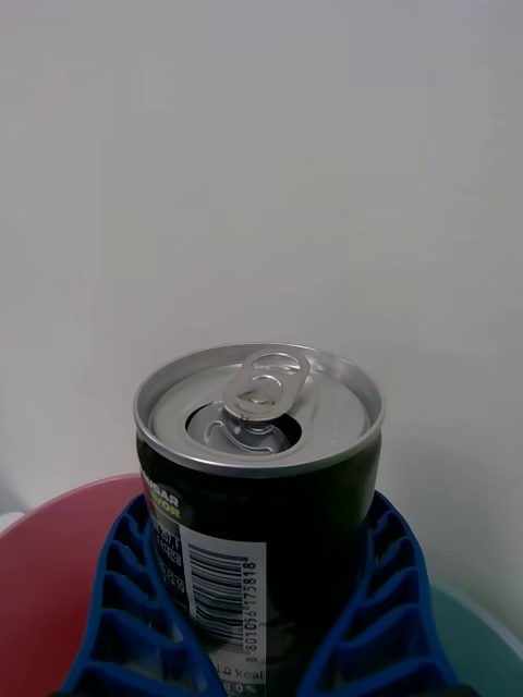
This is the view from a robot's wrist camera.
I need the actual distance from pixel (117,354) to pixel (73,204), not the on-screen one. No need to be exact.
~0.11 meters.
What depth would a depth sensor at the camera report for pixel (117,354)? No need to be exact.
~0.34 meters.
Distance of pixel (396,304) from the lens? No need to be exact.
~0.21 meters.
